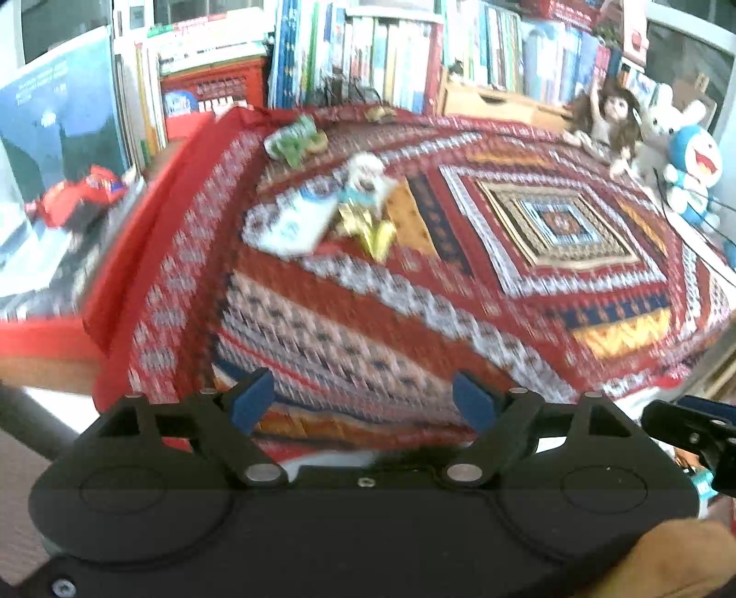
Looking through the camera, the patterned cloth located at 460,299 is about 31 cm away.
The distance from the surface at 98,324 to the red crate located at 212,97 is 54 cm.
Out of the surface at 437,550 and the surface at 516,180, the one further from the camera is the surface at 516,180.
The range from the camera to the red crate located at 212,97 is 56 cm.
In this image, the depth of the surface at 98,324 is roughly 22 cm.
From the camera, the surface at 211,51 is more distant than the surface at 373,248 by 14 cm.
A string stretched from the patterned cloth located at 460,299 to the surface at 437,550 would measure 29 cm.
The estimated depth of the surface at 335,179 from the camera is 45 cm.
